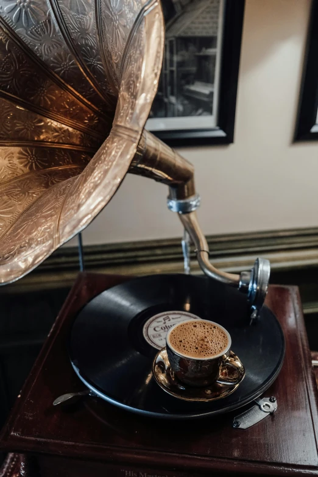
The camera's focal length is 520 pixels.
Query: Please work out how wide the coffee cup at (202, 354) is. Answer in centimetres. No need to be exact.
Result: 7cm
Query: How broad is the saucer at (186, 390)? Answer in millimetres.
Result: 88mm
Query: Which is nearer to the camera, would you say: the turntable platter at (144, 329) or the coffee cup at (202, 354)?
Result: The coffee cup
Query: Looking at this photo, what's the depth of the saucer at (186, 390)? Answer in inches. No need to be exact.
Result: 22in
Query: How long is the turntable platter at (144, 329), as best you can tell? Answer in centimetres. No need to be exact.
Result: 27cm
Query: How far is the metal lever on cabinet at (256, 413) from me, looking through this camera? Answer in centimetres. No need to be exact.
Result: 56cm
